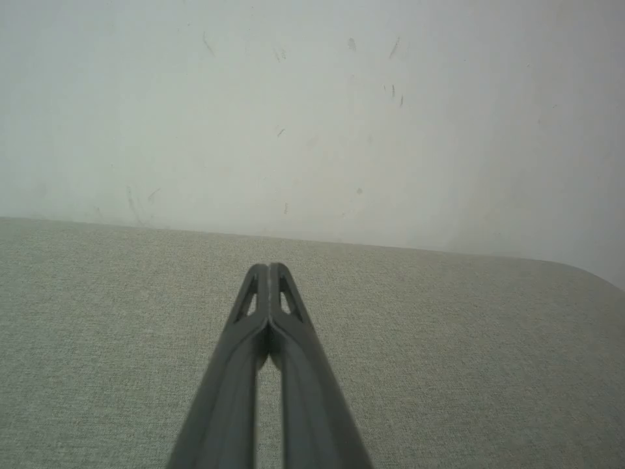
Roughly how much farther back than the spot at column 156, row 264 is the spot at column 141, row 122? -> 137 millimetres, approximately.
